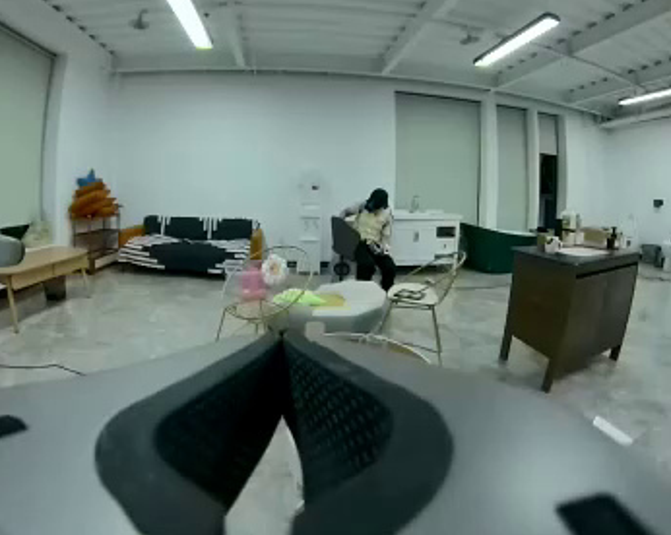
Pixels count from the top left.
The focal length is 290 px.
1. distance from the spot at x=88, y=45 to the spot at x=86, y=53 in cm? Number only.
10
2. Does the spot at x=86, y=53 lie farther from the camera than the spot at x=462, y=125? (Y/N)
N
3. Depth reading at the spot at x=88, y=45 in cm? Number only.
197
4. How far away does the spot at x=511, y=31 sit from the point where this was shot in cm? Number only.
232
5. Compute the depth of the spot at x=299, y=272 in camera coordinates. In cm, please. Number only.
369
